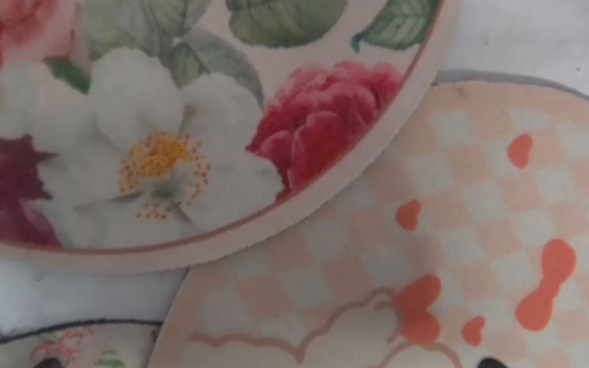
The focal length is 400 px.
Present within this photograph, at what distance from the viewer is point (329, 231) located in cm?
10.3

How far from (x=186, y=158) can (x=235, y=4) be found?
34 millimetres

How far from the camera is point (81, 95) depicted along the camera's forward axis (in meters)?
0.085

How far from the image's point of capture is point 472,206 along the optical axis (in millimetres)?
110

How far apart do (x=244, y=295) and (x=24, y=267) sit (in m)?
0.051

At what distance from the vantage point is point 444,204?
0.108 m

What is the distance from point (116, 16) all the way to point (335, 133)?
0.180 feet

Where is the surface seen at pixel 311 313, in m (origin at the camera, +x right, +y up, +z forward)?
(0.004, -0.030, 0.106)

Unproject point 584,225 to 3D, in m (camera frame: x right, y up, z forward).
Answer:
(0.081, -0.010, 0.118)

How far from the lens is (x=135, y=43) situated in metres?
0.085

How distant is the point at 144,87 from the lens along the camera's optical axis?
0.087m

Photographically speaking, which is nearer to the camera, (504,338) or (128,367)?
(128,367)

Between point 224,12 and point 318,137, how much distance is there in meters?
0.034

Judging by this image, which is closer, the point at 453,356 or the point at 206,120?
the point at 206,120

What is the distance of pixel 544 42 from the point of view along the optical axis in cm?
10.6

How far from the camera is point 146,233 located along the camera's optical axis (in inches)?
3.70

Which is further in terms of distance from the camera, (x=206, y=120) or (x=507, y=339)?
(x=507, y=339)

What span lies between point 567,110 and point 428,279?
0.181ft

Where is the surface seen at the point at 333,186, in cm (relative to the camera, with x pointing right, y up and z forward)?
(0.9, 0.0, 10.0)

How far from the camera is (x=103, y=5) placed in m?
0.082

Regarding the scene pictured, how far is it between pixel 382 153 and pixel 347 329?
4.4 cm
